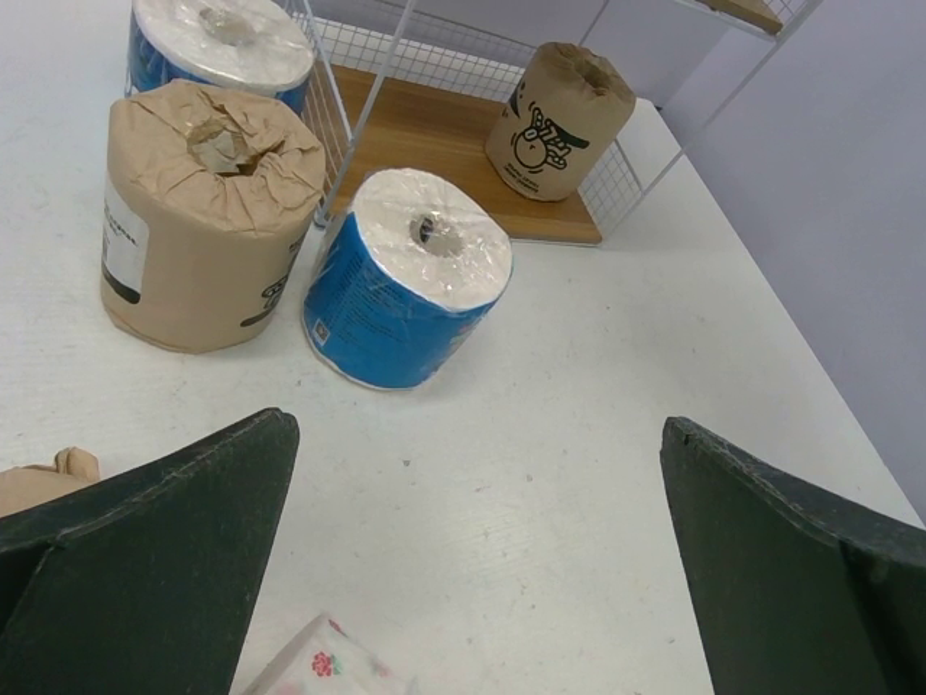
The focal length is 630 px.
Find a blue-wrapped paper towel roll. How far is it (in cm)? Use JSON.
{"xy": [417, 261], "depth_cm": 36.7}
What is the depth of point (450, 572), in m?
0.386
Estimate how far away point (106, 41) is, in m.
0.474
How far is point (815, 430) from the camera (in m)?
0.672
